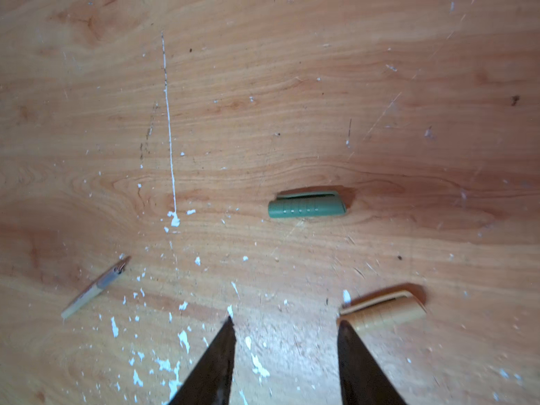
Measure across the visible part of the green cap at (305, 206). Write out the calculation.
Physical size ~ 5.8 cm
Opposite edges: (267, 208), (344, 204)
Size in the image = sqrt((344 - 267)**2 + (208 - 204)**2) = 77 px
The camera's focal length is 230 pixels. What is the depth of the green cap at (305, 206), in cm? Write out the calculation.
Distance from the camera = focal length * physical size / size in the image = 230 * 5.8 / 77 = 17.3 cm
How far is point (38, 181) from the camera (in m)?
0.308
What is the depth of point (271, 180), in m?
0.192
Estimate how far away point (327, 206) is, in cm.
16.6
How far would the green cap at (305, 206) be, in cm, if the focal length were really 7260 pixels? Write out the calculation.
Distance from the camera = focal length * physical size / size in the image = 7260 * 5.8 / 77 = 546.9 cm
